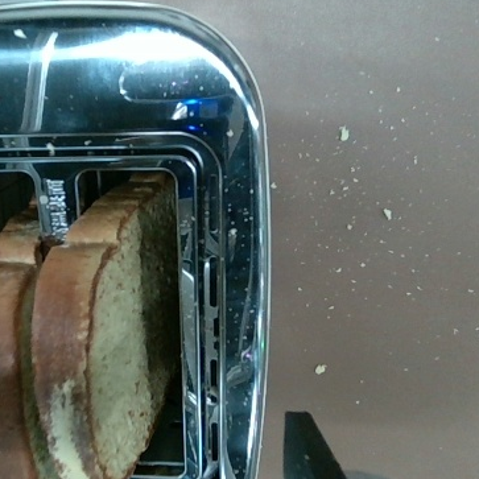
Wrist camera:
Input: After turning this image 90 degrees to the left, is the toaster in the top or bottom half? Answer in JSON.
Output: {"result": "bottom"}
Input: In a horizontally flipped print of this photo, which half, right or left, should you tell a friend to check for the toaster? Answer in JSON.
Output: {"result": "right"}
